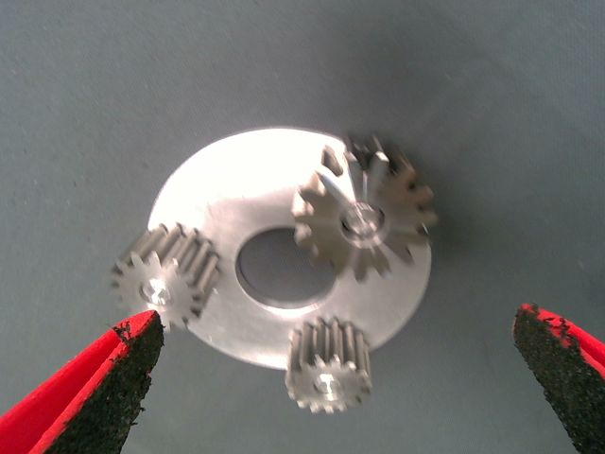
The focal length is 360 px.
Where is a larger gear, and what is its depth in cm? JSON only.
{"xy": [357, 210], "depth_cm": 12.8}
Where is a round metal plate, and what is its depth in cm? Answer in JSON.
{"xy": [233, 189], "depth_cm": 15.7}
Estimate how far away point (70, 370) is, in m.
0.069
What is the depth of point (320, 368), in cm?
17.1
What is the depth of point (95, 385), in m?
0.067
